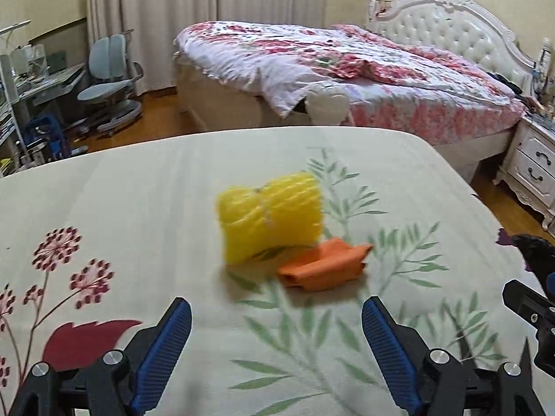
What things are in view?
Yellow object, orange object, table, bed, office chair, desk, nightstand, gripper fingers

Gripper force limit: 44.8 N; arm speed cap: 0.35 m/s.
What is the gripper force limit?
44.8 N

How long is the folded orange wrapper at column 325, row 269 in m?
Approximately 0.060 meters

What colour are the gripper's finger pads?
Dark blue

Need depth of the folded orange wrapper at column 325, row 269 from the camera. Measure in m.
Approximately 0.155 meters

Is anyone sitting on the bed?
No, nobody is sitting on the bed.

